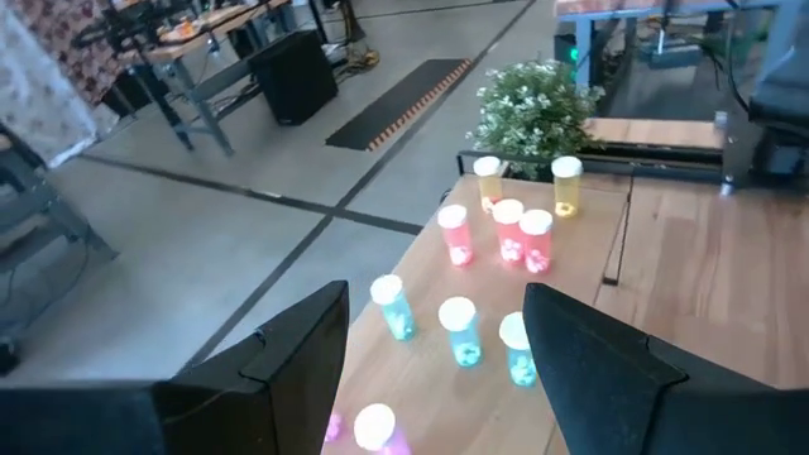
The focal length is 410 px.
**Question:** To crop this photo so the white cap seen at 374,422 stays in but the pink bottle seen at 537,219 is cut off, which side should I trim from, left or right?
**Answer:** Right

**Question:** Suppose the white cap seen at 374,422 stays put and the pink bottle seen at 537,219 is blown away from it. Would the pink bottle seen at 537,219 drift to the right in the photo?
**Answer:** Yes

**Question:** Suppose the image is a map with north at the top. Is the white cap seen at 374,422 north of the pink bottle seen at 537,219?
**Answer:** No

